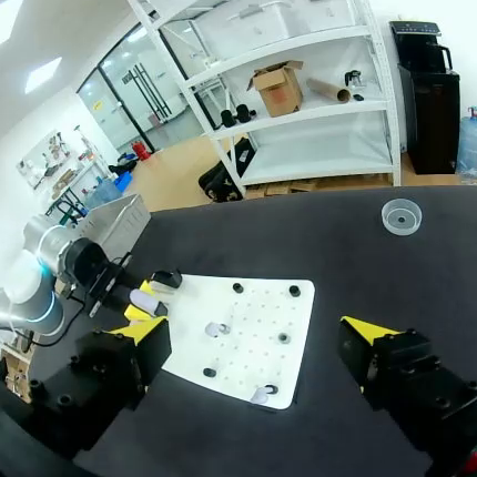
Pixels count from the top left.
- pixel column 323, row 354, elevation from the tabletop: 0.000 metres.
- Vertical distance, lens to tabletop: 0.259 metres.
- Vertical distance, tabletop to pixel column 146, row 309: 0.047 metres.
